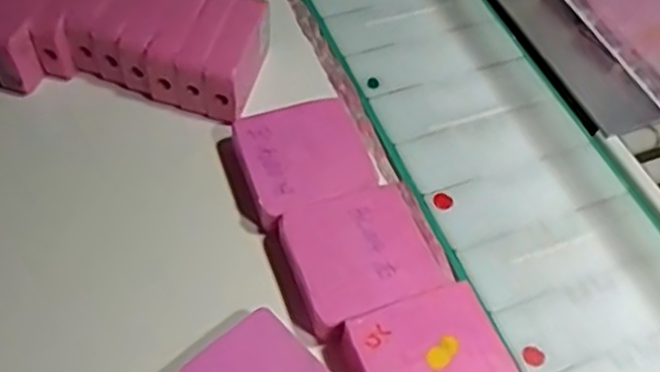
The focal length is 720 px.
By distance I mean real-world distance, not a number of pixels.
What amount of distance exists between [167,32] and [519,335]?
25.7cm

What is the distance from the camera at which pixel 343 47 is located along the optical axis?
474 millimetres

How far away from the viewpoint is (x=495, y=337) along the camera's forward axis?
349 millimetres

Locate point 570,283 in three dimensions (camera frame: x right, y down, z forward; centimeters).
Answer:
(12.5, 5.0, 38.5)

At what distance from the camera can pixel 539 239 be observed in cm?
39.8

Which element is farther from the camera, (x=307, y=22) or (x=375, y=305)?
(x=307, y=22)

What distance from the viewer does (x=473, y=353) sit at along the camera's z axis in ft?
1.12

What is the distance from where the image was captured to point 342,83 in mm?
461

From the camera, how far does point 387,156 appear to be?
43.2 cm

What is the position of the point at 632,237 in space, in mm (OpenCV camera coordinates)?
(165, 28, 404)

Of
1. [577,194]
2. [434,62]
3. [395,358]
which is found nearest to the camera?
[395,358]

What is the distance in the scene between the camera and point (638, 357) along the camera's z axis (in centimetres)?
36.3

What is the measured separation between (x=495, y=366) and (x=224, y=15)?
0.807 ft

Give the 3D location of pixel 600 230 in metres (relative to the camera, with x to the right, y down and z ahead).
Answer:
(0.148, 0.024, 0.405)

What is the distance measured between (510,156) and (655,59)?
98 mm

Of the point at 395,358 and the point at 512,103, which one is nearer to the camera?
the point at 395,358

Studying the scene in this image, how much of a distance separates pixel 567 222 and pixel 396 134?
10.8 centimetres

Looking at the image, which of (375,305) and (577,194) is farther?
(577,194)

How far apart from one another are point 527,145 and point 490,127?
0.078 ft

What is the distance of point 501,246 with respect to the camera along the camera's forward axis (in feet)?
1.30

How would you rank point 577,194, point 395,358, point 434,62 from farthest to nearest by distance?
1. point 434,62
2. point 577,194
3. point 395,358

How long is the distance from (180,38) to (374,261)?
17.3cm

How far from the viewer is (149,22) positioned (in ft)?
1.39
